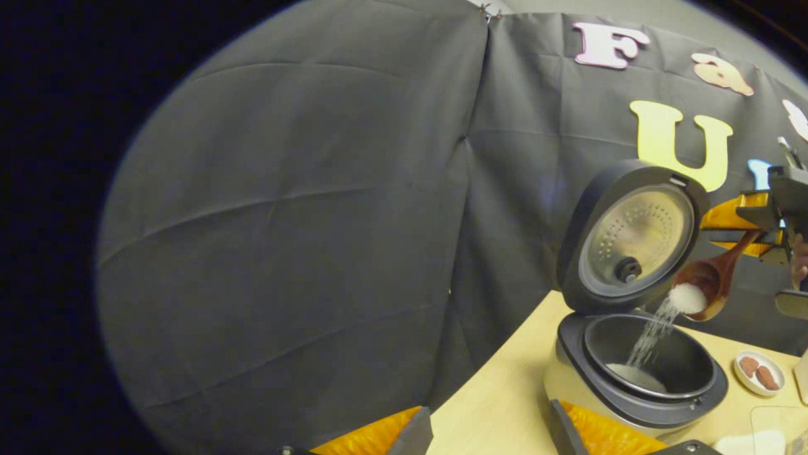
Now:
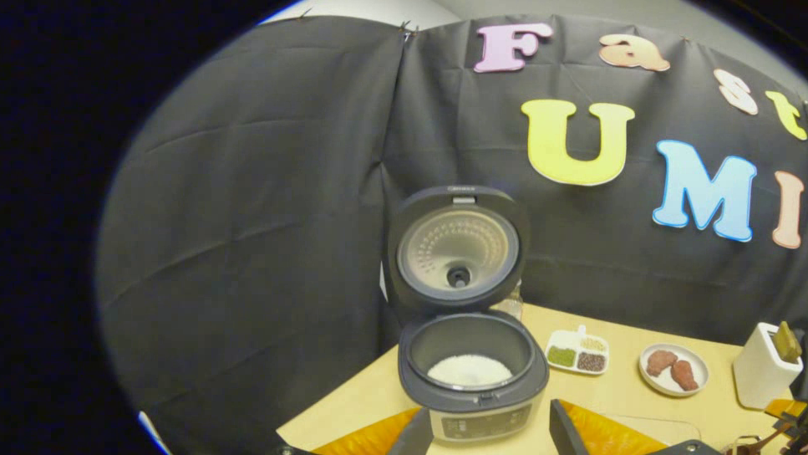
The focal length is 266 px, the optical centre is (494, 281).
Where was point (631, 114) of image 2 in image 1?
[730, 130]
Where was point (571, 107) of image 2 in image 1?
[678, 114]
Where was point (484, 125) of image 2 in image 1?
[591, 116]
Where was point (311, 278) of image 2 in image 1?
[377, 260]
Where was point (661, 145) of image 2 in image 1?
[751, 163]
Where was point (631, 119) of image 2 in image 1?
[730, 135]
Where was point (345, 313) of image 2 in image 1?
[409, 306]
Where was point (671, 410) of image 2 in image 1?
[762, 409]
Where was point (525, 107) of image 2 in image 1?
[634, 106]
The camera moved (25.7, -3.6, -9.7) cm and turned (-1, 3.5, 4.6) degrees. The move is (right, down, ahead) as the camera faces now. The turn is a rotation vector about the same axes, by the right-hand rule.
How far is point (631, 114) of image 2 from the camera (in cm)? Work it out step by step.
Same point in image 1: (730, 130)
Lens distortion: too large to triangulate
Estimated depth ~ 58.4 cm
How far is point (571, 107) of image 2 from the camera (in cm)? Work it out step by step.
Same point in image 1: (678, 114)
Lens distortion: too large to triangulate
Estimated depth ~ 64.5 cm
